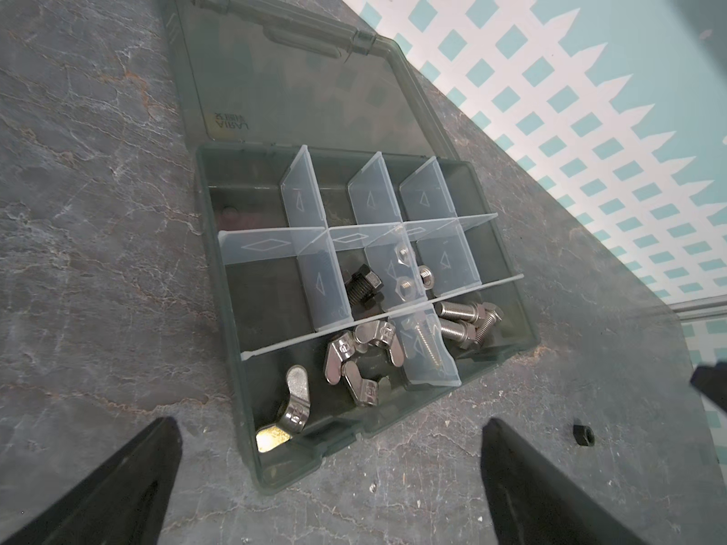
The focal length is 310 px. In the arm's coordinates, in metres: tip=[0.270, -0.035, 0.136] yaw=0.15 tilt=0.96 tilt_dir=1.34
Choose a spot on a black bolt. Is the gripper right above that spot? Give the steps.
Black bolt: pixel (364, 284)
Going straight down, the gripper lands at: (249, 423)
Offset right in the image ≈ 0.093 m
Offset up in the image ≈ 0.092 m
Image right, in the arm's axes = (cos(yaw), sin(yaw)) = (cos(0.15), sin(0.15)) = (0.989, 0.149)
Image up, in the arm's axes = (-sin(yaw), cos(yaw)) = (-0.149, 0.989)
Move = offset right × image right + offset up × image up = 0.093 × (0.989, 0.149) + 0.092 × (-0.149, 0.989) = (0.078, 0.105) m
Target = tip + move = (0.270, -0.035) + (0.078, 0.105) = (0.348, 0.070) m
Distance to move = √(0.078² + 0.105²) = 0.131 m
Lined up (within 0.02 m)? 0.131 ≥ 0.02, so no
